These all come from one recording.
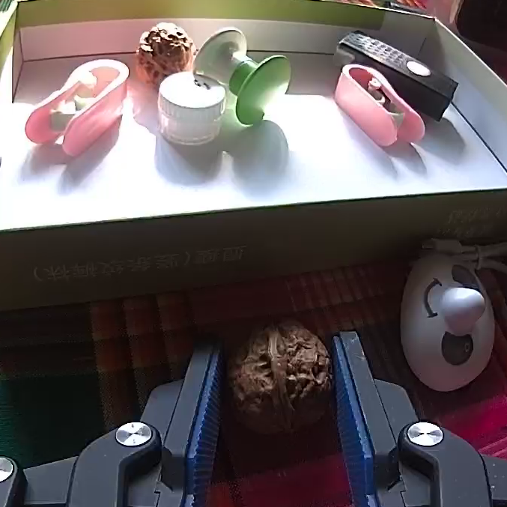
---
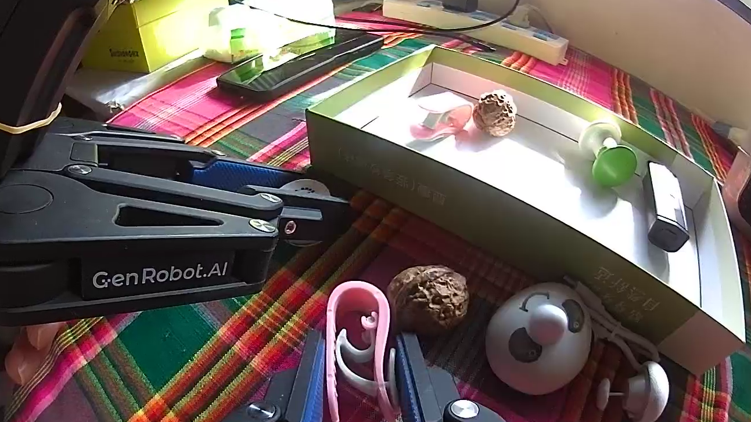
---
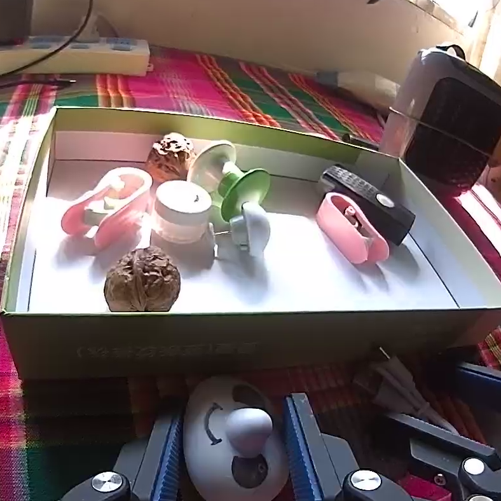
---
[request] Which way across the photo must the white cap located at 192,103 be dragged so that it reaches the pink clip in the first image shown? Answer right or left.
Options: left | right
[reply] right
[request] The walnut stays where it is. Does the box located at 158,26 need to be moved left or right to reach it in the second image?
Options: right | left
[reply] right
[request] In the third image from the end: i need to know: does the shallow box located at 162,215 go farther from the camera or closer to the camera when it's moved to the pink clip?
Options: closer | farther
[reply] farther
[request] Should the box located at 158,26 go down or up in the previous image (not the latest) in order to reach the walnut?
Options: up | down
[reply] down
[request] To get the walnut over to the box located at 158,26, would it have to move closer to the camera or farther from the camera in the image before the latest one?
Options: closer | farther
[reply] farther
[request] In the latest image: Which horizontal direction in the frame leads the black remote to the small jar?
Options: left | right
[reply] left
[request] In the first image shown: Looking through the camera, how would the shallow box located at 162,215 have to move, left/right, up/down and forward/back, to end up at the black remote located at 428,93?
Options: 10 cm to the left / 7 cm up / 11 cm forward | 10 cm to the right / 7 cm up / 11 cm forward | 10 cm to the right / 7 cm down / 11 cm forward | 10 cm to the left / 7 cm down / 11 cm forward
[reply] 10 cm to the right / 7 cm up / 11 cm forward
